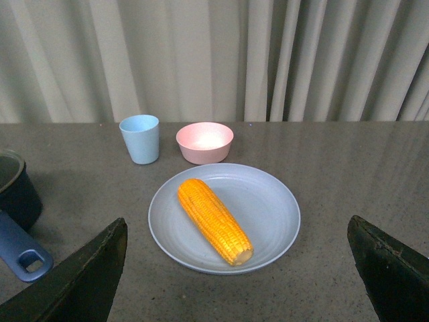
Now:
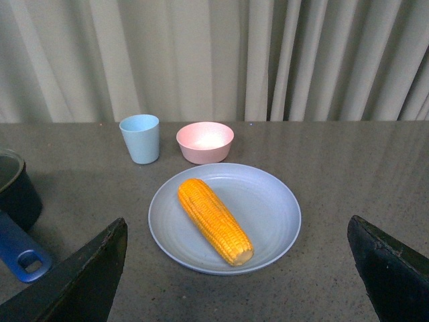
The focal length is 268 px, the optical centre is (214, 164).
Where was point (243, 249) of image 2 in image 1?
[243, 249]
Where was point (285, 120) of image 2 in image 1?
[284, 120]
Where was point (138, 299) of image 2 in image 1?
[138, 299]
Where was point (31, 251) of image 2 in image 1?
[32, 250]
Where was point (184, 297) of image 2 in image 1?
[184, 297]
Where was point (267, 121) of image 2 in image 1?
[266, 121]
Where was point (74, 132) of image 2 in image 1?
[74, 132]
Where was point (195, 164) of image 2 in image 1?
[195, 164]
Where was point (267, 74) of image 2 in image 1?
[267, 75]
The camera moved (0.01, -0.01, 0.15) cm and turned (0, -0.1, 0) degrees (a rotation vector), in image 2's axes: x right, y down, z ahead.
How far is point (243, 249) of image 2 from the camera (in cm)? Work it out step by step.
Same point in image 1: (243, 249)
Lens distortion: small
With the camera's turn undone = (243, 249) rotated by (0, 0.1, 0) degrees = (243, 249)
Disparity in x = 243 - 243 = 0 px, too small to triangulate
Depth ≈ 33.3 cm
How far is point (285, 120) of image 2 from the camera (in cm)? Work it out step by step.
Same point in image 1: (284, 120)
Lens distortion: small
With the camera's turn undone = (284, 120) rotated by (0, 0.1, 0) degrees = (284, 120)
Disparity in x = 284 - 285 = -1 px, too small to triangulate
Depth ≈ 72.9 cm
